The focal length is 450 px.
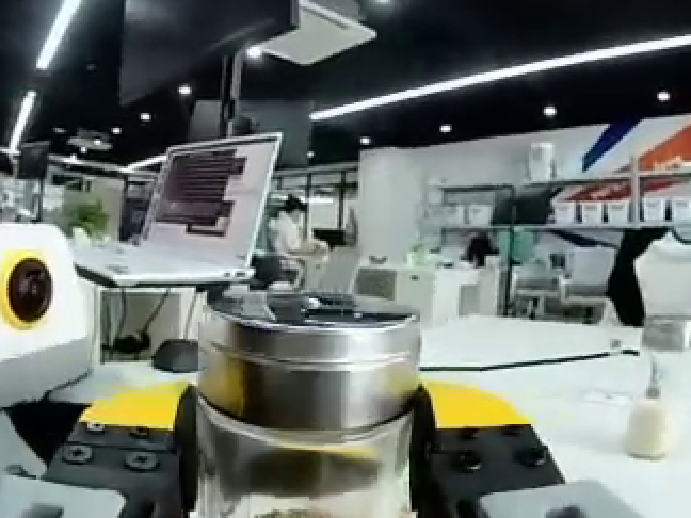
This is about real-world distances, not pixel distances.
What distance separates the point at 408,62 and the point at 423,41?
447 mm

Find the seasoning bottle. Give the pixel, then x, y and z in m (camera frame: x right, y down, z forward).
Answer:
[306, 474], at (-0.008, 0.048, 0.092)

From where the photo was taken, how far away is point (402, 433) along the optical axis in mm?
103

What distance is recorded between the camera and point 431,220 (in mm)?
5674

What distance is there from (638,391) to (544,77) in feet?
16.709

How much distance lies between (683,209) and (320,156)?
4547mm

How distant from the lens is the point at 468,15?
3.425 metres

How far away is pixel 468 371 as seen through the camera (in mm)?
634

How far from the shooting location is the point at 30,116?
5.112 meters

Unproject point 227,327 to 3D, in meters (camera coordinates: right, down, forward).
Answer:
(-0.026, 0.016, 0.097)

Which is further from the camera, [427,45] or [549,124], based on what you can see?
[549,124]

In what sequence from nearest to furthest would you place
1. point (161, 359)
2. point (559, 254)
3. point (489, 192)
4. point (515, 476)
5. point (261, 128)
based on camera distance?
point (515, 476) → point (161, 359) → point (261, 128) → point (559, 254) → point (489, 192)

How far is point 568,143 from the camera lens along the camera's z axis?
502.4cm

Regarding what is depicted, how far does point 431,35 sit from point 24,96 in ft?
17.538

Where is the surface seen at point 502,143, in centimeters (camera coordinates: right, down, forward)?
(202.0, -140.0, 536.4)

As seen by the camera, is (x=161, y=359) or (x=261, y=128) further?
(x=261, y=128)

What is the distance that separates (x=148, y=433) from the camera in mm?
80

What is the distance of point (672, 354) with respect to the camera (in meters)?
0.294
